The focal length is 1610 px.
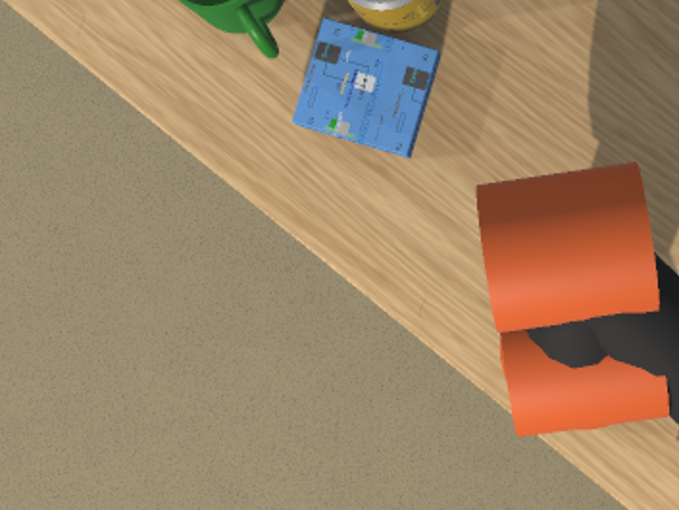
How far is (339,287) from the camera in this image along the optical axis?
1936mm

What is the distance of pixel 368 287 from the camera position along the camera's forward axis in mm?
1212

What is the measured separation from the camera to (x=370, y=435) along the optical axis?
1.927 metres

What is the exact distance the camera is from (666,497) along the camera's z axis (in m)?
1.178

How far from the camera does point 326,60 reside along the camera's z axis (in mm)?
1190

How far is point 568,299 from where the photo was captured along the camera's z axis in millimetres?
923

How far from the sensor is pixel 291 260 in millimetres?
1945

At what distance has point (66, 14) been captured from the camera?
49.17 inches

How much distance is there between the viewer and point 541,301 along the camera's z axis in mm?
924
